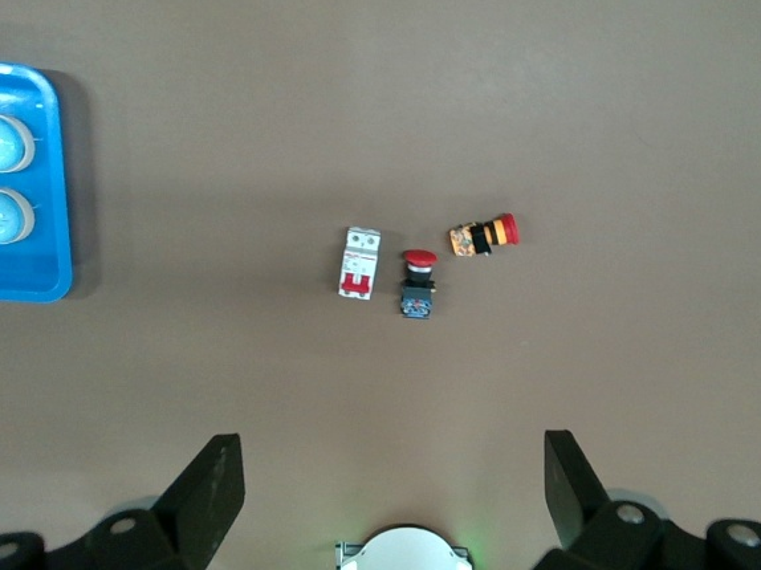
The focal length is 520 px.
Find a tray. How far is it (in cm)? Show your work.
Location: (40, 290)
Opposite edges: (36, 70), (36, 301)
Size in pixels = 301 - 70 = 231 px
Real size ≈ 25.8 cm
Distance from the camera = focal length × real size / size in pixels = 520 × 25.8 / 231 = 58.1 cm
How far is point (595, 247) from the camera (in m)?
0.63
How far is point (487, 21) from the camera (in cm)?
55.9
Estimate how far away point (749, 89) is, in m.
0.59
